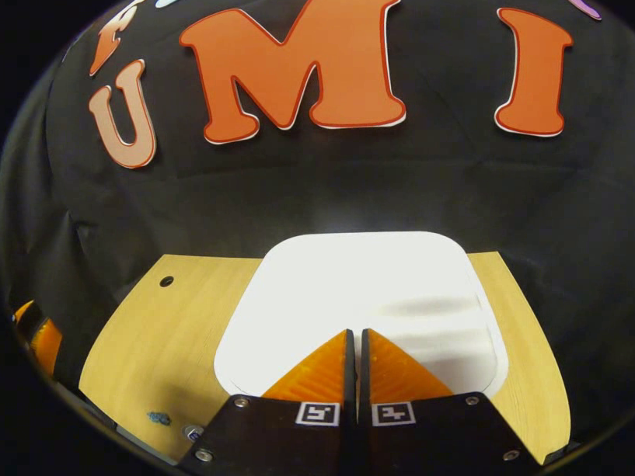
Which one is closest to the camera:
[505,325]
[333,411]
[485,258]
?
[333,411]

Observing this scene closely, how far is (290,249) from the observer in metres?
0.272

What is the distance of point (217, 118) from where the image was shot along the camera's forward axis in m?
0.369

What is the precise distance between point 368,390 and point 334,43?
1.350ft

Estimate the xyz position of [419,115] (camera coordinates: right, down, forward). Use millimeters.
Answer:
(147, -211, 309)

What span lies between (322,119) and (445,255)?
287 millimetres

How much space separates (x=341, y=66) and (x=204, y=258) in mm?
703

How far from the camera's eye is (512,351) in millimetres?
303

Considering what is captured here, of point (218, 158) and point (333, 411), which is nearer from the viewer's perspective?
point (333, 411)

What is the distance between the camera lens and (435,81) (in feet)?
0.850

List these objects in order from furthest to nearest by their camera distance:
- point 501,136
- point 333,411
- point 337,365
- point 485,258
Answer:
1. point 485,258
2. point 501,136
3. point 337,365
4. point 333,411

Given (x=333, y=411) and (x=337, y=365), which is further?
(x=337, y=365)

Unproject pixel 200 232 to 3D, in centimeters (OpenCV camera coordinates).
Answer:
(-32.8, -1.4, 64.2)

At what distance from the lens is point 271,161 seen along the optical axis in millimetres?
427

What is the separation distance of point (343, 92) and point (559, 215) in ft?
1.786

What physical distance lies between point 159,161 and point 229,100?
25.9cm

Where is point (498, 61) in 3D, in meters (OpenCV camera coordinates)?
(0.250, -0.296, 0.196)

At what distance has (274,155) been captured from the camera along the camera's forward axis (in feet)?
1.367

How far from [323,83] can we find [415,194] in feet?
0.899

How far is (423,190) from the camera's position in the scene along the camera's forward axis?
0.414 m

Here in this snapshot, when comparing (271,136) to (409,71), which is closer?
(409,71)

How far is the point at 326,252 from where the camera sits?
0.880ft

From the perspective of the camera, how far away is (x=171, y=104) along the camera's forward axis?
1.153 feet
